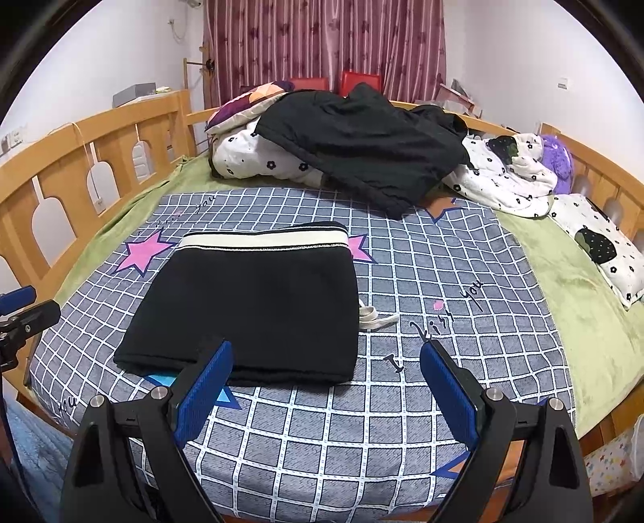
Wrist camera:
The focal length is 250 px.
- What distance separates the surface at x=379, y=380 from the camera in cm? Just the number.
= 27.5
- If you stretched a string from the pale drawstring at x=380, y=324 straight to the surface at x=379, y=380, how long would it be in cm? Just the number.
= 8.2
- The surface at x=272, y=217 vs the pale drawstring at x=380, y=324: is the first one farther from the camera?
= yes
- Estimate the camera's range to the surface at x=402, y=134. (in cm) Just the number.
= 53.0
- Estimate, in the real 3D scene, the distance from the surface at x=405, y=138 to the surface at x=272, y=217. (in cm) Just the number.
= 38.4
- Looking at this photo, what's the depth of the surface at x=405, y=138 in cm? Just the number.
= 52.9
